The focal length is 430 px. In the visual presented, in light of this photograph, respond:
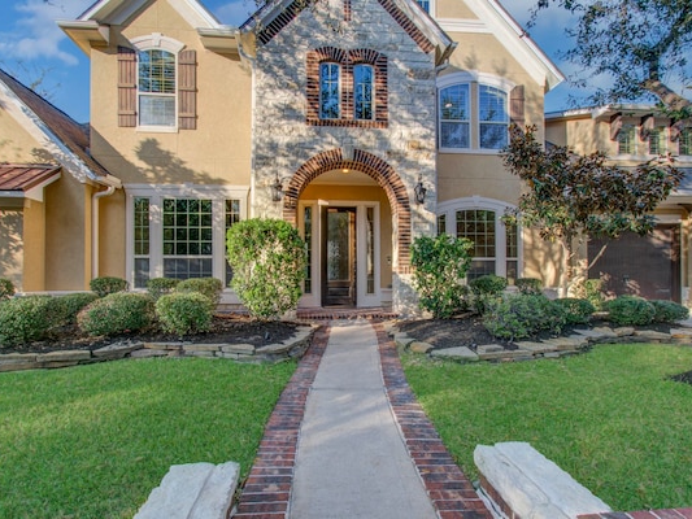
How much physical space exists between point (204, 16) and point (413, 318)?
820 centimetres

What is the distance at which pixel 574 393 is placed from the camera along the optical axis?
453cm

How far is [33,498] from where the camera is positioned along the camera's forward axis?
108 inches

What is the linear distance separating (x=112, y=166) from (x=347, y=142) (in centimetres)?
541

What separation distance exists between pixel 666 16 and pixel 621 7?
0.63 metres

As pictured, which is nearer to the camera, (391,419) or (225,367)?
(391,419)

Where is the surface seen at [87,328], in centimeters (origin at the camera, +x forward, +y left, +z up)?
(635, 374, -101)

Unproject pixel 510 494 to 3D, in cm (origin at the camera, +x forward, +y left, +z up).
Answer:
(234, -91, -130)

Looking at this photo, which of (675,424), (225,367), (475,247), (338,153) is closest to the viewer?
(675,424)

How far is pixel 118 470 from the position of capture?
306 cm

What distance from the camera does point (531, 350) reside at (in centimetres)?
604

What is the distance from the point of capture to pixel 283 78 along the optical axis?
29.0 feet

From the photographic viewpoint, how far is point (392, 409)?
14.3 ft

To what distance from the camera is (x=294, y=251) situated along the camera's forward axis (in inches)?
304

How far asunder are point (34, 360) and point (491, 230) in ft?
31.0

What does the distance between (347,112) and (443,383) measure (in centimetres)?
613

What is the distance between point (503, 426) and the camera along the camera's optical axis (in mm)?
3730

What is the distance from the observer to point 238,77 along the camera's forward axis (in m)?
10.1

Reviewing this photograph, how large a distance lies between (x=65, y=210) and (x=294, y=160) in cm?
499

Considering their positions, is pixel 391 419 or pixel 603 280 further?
pixel 603 280

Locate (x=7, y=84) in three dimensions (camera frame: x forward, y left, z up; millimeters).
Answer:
(9099, 6980, 3603)

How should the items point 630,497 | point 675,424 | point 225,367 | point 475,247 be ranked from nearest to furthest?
point 630,497 < point 675,424 < point 225,367 < point 475,247

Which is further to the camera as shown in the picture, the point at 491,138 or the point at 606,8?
the point at 491,138
